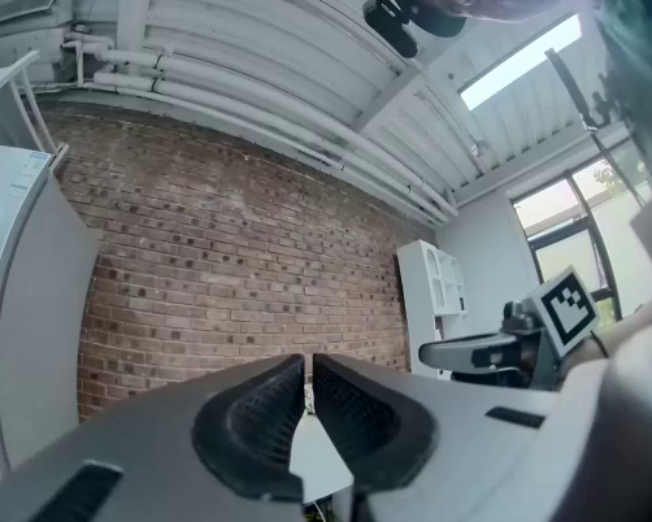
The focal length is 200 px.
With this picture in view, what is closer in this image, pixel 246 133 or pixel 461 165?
pixel 246 133

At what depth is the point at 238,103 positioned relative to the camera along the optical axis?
0.97m

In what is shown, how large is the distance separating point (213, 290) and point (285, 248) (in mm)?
496

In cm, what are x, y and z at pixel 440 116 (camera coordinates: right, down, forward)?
(111.7, -133.8, 146.5)

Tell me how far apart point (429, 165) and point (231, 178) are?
212.4 centimetres

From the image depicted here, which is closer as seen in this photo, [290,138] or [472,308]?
[290,138]

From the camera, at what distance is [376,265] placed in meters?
1.67

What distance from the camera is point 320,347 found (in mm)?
1135

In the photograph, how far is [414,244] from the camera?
5.432ft

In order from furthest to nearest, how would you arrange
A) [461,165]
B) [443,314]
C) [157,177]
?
[461,165] > [443,314] > [157,177]

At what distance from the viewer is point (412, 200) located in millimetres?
2168

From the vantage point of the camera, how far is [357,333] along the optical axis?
1.34 m

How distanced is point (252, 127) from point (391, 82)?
117.1 cm

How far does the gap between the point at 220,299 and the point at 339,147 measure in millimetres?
1390

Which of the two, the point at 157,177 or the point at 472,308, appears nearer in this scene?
the point at 157,177

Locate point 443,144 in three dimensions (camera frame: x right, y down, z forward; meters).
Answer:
(1.288, -1.223, 1.772)

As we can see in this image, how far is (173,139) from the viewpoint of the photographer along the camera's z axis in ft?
3.02

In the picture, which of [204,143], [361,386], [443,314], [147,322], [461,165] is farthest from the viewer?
[461,165]

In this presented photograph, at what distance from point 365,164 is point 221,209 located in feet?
4.05

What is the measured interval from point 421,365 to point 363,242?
1107 mm

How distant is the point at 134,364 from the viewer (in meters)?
0.56

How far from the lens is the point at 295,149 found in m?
1.50

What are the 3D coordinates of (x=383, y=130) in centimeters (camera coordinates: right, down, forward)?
(56.9, -121.7, 161.3)
